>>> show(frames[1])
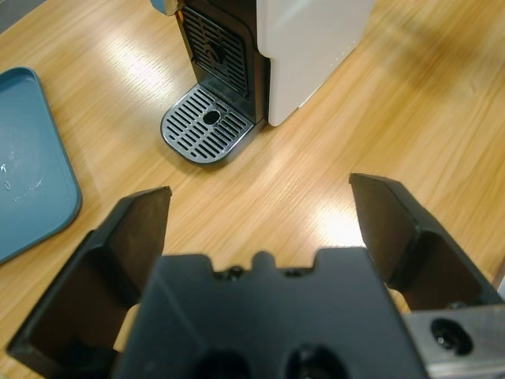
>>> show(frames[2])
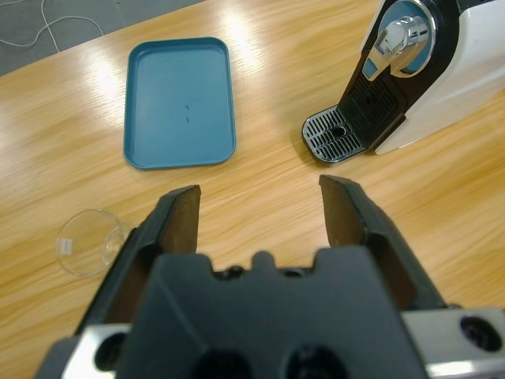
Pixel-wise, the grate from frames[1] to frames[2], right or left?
right

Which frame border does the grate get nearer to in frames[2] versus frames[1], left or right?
right

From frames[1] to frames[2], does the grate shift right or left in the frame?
right

